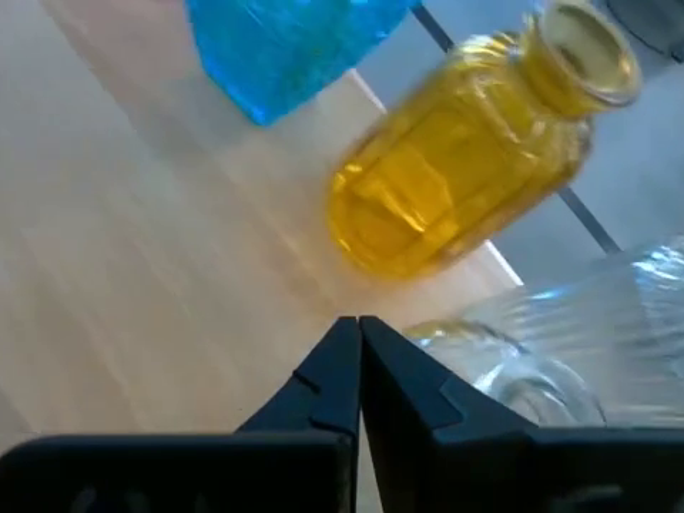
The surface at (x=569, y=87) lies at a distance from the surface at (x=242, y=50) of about 4.4 in.
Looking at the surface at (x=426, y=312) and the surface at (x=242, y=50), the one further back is the surface at (x=426, y=312).
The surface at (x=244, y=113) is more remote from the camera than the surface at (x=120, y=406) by 2.0 in.
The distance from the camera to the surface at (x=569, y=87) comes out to 4.7 in.
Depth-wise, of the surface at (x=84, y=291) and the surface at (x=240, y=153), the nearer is the surface at (x=84, y=291).
